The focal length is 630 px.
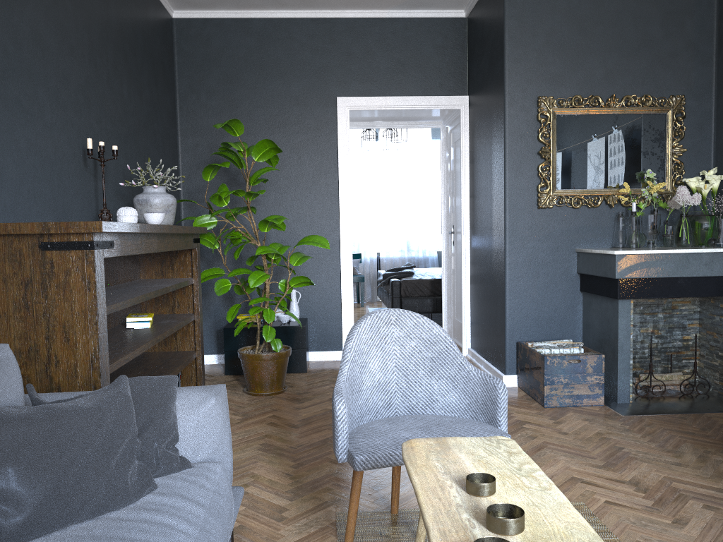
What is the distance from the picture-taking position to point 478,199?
5.15m

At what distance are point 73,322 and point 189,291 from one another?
1.81 metres

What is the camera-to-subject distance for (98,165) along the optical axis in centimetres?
346

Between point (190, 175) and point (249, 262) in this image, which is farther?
point (190, 175)

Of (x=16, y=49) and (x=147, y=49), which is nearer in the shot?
(x=16, y=49)

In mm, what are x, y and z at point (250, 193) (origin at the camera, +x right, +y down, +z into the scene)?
(-758, -600, 4267)

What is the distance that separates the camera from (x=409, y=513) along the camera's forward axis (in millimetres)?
2466

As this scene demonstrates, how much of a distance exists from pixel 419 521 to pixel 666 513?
136 centimetres

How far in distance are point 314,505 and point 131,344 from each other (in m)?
1.14

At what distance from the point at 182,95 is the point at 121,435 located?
4278 mm

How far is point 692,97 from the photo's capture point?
440 cm

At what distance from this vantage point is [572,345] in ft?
13.5

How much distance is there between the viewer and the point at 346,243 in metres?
5.44

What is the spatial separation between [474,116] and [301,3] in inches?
67.0

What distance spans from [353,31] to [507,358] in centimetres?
304

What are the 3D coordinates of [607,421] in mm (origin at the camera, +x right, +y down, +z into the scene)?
(1415, 809, 3599)

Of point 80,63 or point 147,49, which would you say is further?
point 147,49

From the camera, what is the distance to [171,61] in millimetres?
5197

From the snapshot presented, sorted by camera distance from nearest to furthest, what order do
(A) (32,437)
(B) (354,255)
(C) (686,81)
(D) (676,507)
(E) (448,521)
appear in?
(E) (448,521), (A) (32,437), (D) (676,507), (C) (686,81), (B) (354,255)

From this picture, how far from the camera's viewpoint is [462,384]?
93.4 inches

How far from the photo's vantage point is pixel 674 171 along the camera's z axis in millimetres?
4407

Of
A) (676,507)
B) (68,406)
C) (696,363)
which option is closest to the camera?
(68,406)

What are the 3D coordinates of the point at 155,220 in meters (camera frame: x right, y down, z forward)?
(-1.09, -0.32, 3.32)
